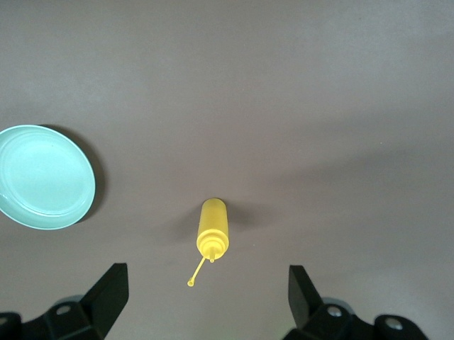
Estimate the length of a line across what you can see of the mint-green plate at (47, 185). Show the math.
Actual size ≈ 19.2 cm
Opposite edges: (47, 128), (47, 229)
Apparent size = 229 − 128 = 101 px
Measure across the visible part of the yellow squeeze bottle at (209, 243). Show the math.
Actual size ≈ 4.7 cm
Opposite edges: (197, 241), (227, 247)
Apparent size = √((227 − 197)² + (247 − 241)²) = 31 px
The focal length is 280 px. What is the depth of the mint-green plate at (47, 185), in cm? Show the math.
Depth = focal length × actual size ÷ apparent size = 280 × 19.2 ÷ 101 = 53.2 cm
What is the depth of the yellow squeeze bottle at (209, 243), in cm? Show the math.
Depth = focal length × actual size ÷ apparent size = 280 × 4.7 ÷ 31 = 42.5 cm
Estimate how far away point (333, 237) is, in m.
0.563
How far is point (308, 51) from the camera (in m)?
0.464
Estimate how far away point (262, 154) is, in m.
0.510
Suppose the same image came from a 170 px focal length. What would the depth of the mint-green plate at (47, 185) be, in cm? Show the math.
Depth = focal length × actual size ÷ apparent size = 170 × 19.2 ÷ 101 = 32.3 cm
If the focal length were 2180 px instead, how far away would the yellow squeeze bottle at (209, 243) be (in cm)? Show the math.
Depth = focal length × actual size ÷ apparent size = 2180 × 4.7 ÷ 31 = 330.5 cm
